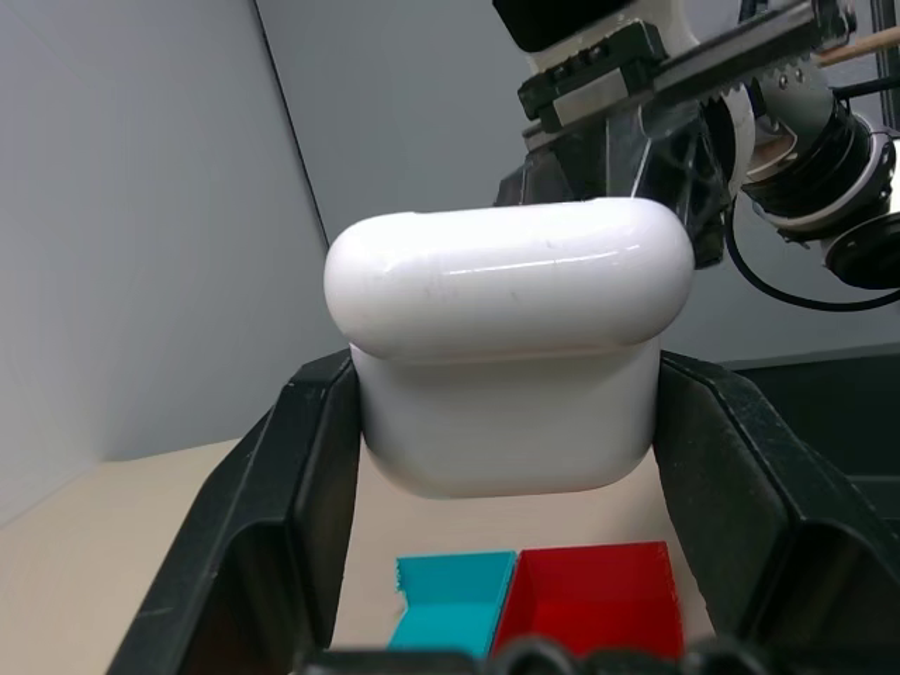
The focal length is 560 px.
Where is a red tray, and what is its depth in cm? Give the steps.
Position in the image: (570, 612)
Edge pixels: (508, 594), (677, 600)
Apparent span = sqrt((677 - 508)^2 + (600 - 594)^2) = 169 px
True span: about 7.6 cm
Depth = focal length * true span / apparent span = 560 * 7.6 / 169 = 25.2 cm
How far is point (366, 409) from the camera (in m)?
0.088
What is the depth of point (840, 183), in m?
0.263
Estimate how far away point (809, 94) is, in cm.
23.4
